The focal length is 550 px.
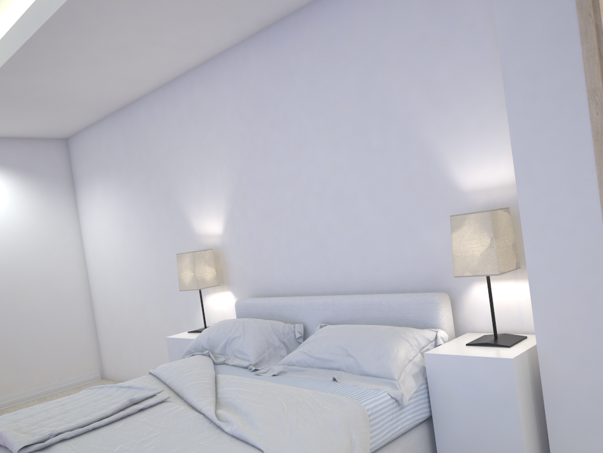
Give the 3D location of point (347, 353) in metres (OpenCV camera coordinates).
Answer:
(0.22, 0.60, 2.60)

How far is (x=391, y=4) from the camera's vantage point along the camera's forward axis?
286cm

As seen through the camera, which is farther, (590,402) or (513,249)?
(513,249)

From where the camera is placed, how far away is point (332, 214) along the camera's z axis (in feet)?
10.7

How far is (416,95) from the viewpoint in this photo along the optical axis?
281 centimetres

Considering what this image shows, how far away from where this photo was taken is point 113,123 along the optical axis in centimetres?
499

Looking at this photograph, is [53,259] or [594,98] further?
[53,259]

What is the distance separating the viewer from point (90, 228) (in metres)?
5.52

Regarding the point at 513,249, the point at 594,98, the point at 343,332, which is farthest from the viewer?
the point at 343,332

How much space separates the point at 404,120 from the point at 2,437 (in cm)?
231

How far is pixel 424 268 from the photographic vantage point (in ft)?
9.38

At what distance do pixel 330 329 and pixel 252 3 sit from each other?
184 centimetres

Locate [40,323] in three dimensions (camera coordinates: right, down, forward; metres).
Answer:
(-2.53, 0.94, 5.28)

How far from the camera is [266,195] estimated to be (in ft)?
12.0

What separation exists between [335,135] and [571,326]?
1653 millimetres

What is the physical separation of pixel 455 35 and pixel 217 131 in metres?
1.87

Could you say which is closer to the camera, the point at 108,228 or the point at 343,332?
the point at 343,332

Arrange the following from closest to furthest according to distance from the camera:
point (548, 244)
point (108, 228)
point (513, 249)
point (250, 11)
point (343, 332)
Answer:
point (548, 244) < point (513, 249) < point (343, 332) < point (250, 11) < point (108, 228)

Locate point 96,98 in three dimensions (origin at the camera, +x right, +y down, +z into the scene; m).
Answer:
(-1.64, -1.02, 4.45)

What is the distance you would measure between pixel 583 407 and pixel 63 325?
4822mm

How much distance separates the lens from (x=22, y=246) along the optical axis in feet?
17.3

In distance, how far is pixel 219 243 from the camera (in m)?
4.06

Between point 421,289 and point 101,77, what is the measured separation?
8.88ft
